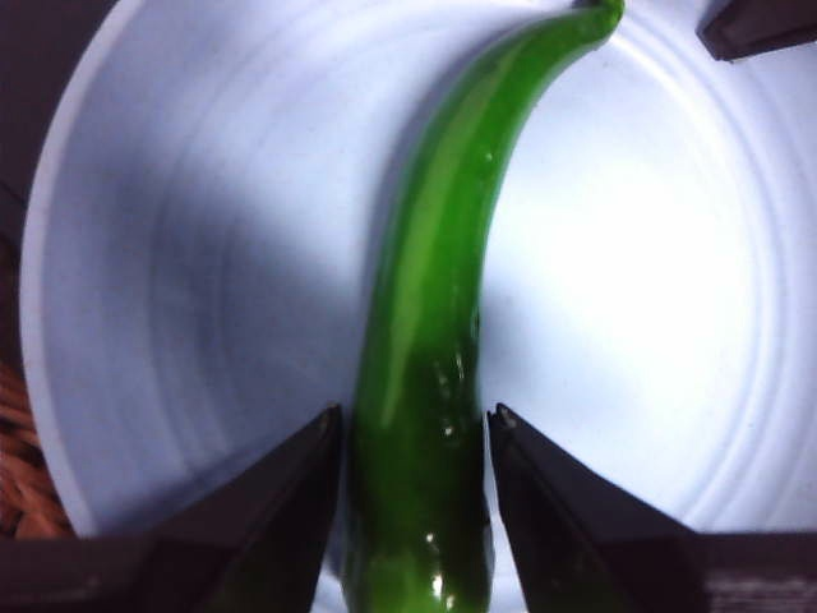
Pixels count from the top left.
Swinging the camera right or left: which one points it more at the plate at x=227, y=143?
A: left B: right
A
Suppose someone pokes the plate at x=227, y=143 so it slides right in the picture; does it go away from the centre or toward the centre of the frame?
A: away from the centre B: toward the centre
B
